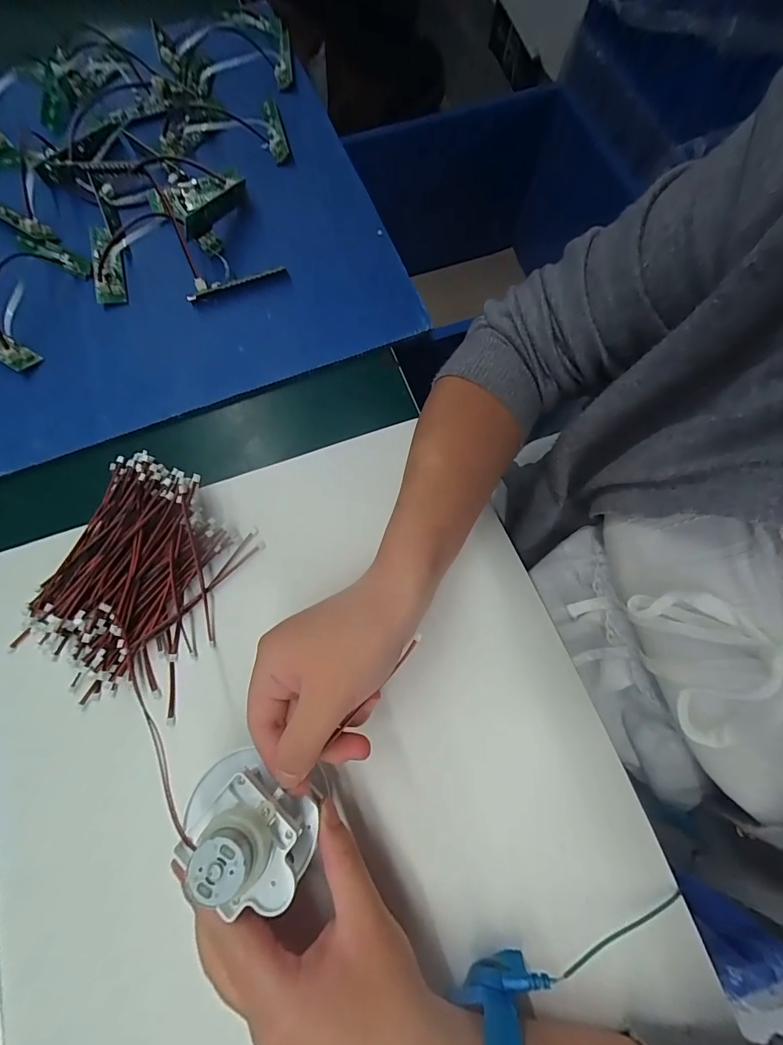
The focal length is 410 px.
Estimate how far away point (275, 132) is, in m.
0.380
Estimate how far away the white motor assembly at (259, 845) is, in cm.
19.6
